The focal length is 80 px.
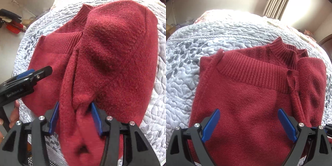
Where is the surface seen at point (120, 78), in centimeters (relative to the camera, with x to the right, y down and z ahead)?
(5.1, -0.6, 10.0)

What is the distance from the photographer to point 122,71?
0.320 ft

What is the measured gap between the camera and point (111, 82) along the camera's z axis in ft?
0.339

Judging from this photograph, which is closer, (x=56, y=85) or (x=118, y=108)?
(x=118, y=108)

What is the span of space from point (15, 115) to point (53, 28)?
303 mm

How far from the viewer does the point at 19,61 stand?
1.084ft

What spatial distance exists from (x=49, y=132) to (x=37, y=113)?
0.172 meters

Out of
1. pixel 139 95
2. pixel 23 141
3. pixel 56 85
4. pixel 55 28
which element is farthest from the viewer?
pixel 55 28

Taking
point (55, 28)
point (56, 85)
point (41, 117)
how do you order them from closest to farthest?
1. point (41, 117)
2. point (56, 85)
3. point (55, 28)

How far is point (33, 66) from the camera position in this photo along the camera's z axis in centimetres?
22.4

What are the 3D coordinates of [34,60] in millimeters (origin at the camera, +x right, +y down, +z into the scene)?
(-158, -75, 222)

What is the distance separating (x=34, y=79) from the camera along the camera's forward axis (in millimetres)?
105

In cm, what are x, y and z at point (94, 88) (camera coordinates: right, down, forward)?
(1.5, 0.7, 10.7)

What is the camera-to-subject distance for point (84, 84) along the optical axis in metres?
0.110

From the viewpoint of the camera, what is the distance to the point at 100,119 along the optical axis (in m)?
0.076

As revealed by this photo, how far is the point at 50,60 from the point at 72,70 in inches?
4.61

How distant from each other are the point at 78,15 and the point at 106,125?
9.75 inches

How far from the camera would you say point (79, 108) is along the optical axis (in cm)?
10.8

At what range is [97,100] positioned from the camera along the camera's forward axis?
0.114 metres

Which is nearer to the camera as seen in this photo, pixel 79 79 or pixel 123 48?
pixel 123 48

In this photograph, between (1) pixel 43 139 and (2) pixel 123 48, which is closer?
(1) pixel 43 139

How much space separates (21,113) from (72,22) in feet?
1.480

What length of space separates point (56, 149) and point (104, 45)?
13.01 inches
